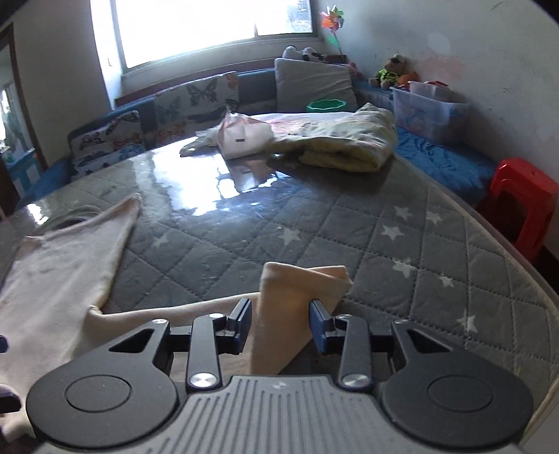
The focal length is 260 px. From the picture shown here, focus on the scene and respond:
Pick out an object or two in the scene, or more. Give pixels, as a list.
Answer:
- red stool (521, 199)

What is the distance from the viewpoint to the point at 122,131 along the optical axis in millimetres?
1451

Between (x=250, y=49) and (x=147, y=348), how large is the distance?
2725mm

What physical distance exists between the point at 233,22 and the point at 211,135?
97.94 inches

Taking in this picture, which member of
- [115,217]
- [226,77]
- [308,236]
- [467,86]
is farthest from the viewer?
[226,77]

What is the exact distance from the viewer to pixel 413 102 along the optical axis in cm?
114.0

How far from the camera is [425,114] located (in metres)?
1.105

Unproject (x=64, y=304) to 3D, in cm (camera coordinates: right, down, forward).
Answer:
(-23.3, 6.8, 20.3)

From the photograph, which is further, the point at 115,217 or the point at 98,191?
the point at 98,191

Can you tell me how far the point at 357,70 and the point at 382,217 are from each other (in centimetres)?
218.1

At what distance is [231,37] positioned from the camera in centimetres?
199.8

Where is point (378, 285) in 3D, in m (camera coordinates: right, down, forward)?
(0.079, 0.035, 0.195)

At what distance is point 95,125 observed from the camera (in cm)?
142.9

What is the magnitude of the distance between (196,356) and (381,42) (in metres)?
2.201

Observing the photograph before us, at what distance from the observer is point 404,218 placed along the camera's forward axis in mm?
253

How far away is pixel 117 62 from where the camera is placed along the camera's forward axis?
165.4 centimetres

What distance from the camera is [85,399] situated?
3.9cm

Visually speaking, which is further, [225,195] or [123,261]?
[225,195]
